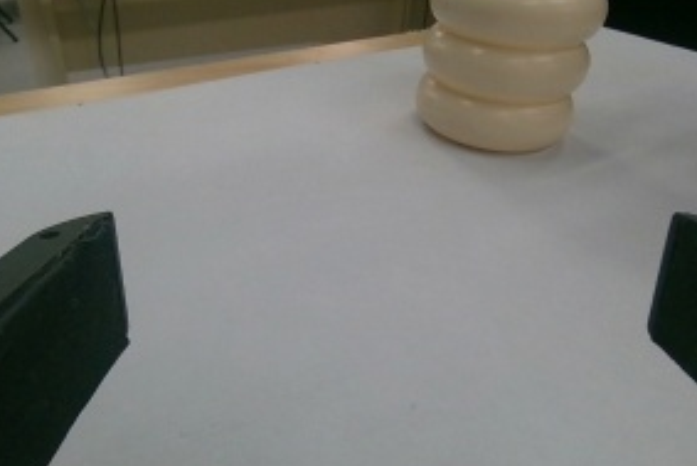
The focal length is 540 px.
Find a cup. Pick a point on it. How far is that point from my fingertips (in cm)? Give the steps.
Where the fingertips would meet: pixel (378, 231), depth ≈ 11.2 cm
Cup: pixel (506, 48), depth ≈ 30.4 cm
Ahead = object depth - fingertip depth = 30.4 - 11.2 = 19.2 cm
Right of the fingertips ≈ 9.0 cm
Down from the fingertips ≈ -10.1 cm
Total distance = √(ahead² + right² + down²) = √(19.2² + 9.0² + (-10.1)²) = 23.5 cm
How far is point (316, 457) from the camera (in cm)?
15.9
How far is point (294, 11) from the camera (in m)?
1.64
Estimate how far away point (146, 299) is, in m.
0.21
